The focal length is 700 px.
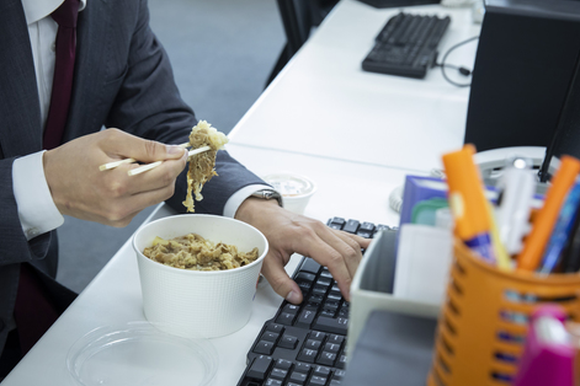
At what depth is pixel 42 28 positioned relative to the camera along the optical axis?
46.6 inches

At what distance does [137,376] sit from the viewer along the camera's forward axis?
0.78 m

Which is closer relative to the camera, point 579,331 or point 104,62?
point 579,331

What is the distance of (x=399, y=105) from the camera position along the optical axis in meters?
1.69

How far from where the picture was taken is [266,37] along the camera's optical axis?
16.0 feet

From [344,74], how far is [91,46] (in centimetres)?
79

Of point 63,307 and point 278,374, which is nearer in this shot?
point 278,374

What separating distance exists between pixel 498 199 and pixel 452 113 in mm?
1233

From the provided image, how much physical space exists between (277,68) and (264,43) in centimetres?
210

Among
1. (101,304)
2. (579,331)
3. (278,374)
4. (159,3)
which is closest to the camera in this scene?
(579,331)

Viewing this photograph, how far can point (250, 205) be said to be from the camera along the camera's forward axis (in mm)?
1061

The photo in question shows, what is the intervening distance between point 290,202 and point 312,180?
13cm

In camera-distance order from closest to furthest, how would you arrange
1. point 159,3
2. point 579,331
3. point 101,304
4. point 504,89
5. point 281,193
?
1. point 579,331
2. point 101,304
3. point 281,193
4. point 504,89
5. point 159,3

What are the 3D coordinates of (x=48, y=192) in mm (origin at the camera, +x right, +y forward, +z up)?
(-305, 889, 1)

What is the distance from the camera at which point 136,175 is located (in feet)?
2.82

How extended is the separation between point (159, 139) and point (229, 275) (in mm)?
571

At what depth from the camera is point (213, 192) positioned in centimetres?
109

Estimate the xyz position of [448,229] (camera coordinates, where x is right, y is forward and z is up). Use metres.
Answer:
(0.11, 0.49, -0.03)

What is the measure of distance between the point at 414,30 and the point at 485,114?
2.60 feet

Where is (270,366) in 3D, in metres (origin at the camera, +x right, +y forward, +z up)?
(-0.02, 0.76, -0.19)

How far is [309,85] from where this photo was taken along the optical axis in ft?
5.82

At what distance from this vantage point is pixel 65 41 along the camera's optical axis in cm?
120

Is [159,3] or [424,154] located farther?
[159,3]
